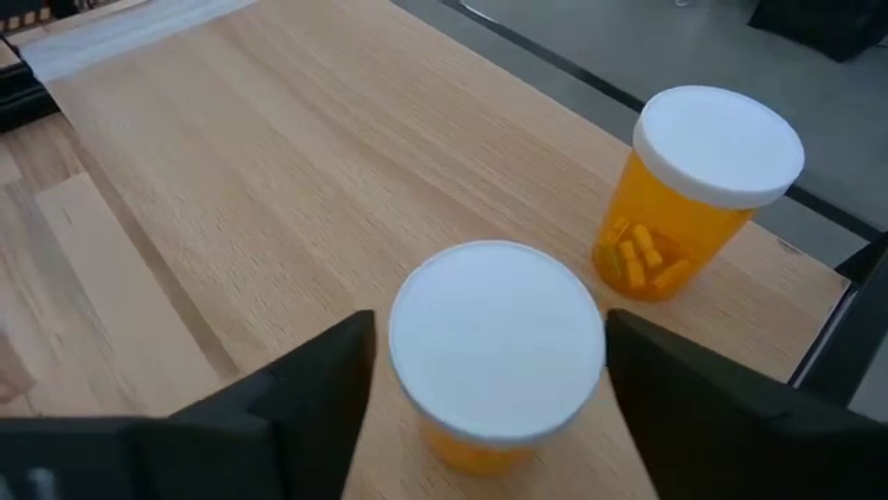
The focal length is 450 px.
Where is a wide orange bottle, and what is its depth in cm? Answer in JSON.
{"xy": [493, 360], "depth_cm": 8.6}
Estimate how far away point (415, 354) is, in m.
0.088
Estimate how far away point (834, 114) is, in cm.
174.6
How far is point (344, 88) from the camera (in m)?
0.242
